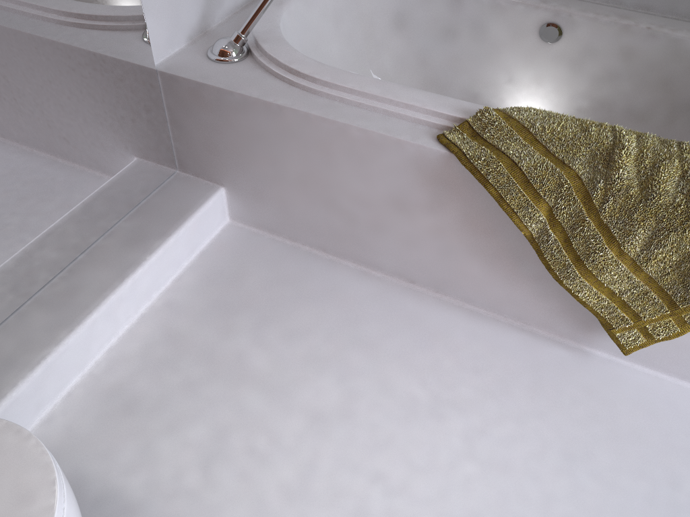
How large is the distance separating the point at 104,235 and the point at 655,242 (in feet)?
4.30

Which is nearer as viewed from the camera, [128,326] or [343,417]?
[343,417]

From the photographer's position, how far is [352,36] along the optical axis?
205 centimetres

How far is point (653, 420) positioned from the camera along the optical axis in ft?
4.51

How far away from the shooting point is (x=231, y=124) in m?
1.56

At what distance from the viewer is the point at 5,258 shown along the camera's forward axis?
51.2 inches

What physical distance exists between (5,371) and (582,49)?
1.83 m

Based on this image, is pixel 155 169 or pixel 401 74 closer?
pixel 155 169

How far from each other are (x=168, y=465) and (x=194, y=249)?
0.64 meters

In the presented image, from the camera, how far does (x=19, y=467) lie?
2.62 ft

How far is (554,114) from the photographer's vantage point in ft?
4.40

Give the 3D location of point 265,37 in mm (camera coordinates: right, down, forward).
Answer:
(-215, -602, 1626)

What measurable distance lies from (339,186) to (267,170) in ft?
0.71

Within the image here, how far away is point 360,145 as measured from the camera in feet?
4.65

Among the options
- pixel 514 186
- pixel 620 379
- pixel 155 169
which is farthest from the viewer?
pixel 155 169

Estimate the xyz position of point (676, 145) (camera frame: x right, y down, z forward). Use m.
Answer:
(0.71, -0.24, 1.27)

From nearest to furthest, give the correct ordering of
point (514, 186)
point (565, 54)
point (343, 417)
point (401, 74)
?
1. point (514, 186)
2. point (343, 417)
3. point (565, 54)
4. point (401, 74)

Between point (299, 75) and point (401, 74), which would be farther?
point (401, 74)

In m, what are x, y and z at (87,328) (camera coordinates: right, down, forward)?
(-0.59, 0.16, 1.38)

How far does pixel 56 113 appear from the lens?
1.30 meters

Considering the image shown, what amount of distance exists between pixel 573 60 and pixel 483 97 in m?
0.32

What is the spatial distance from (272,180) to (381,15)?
81 cm

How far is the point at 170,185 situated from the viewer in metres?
1.73
